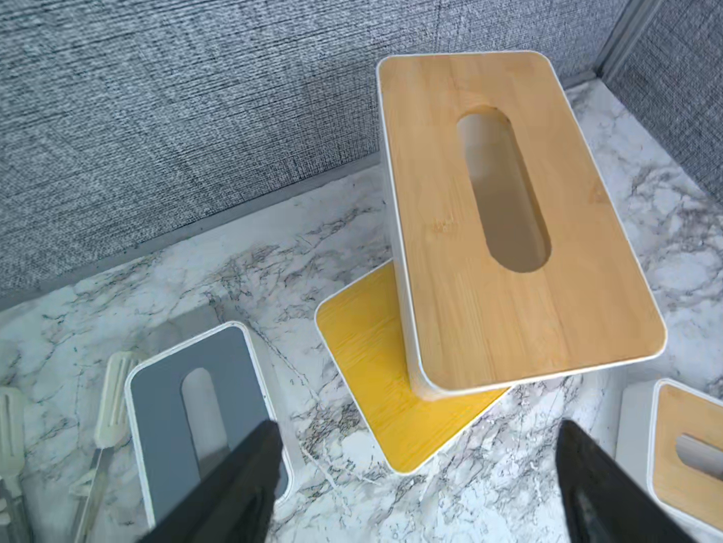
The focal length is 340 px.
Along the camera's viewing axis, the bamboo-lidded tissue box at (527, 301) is 16.7 centimeters out.
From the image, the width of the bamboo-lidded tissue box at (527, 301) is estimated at 12.6 centimeters.
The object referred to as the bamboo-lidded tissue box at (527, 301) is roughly 19.5 centimeters long.
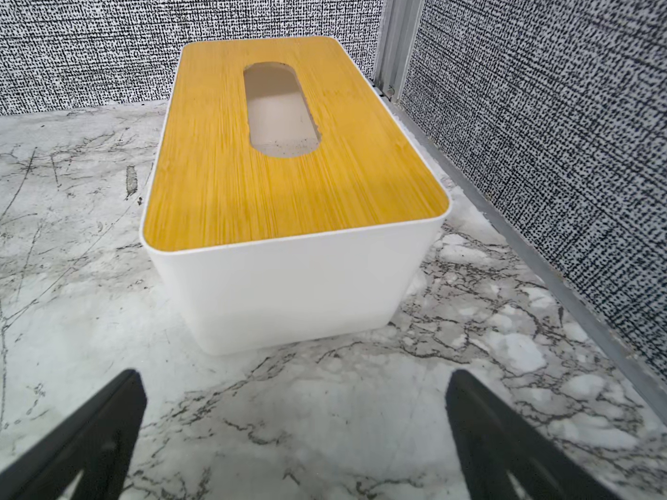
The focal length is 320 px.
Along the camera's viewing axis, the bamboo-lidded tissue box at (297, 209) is 13.2 centimeters out.
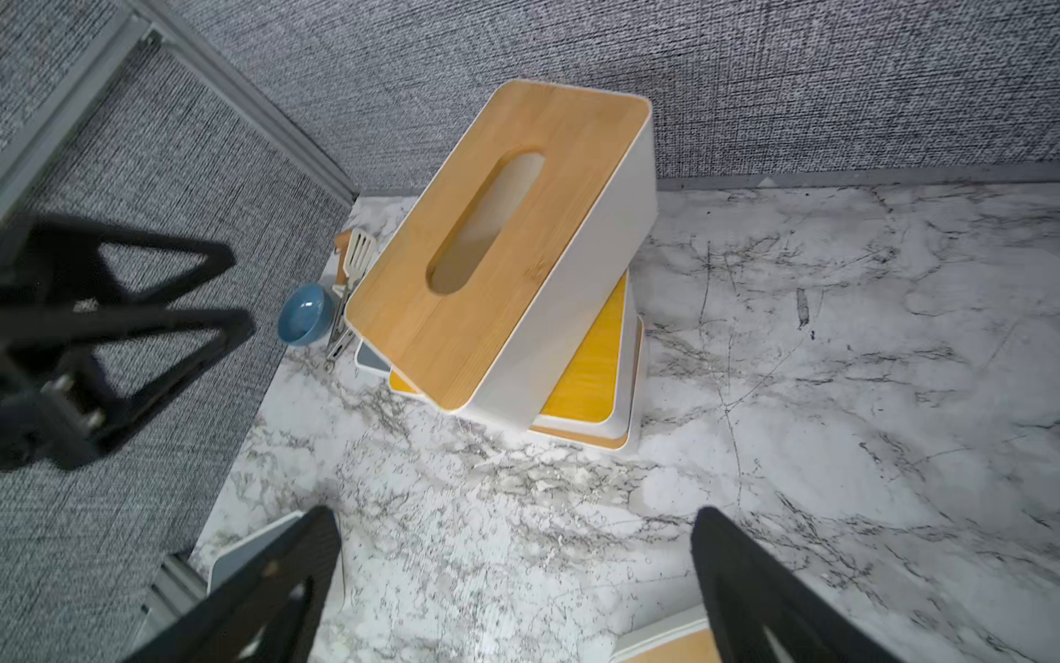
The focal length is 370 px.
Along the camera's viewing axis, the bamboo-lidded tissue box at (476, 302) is 21.8 centimeters out.
